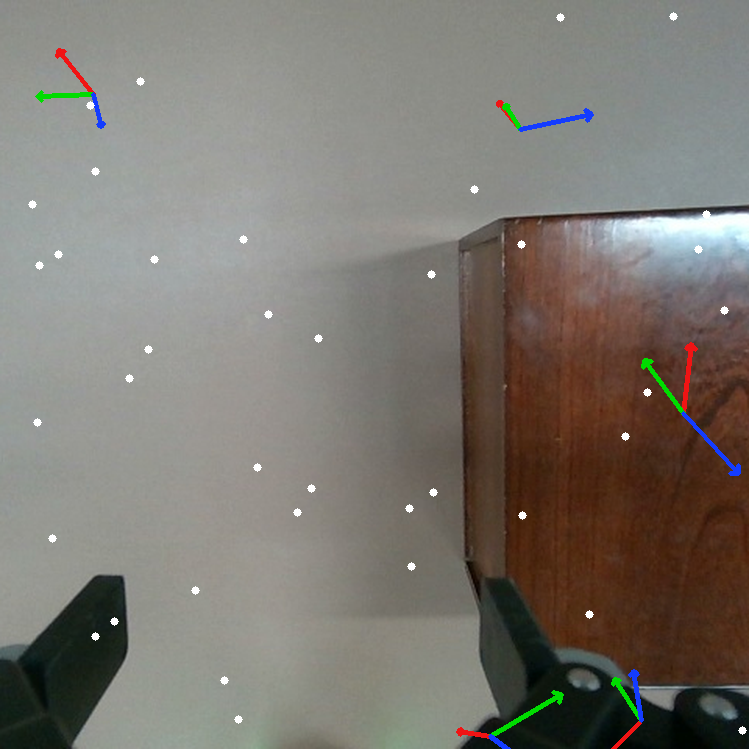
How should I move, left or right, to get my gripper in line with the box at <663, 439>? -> right
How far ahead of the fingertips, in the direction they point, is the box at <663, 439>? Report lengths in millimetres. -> 251 mm
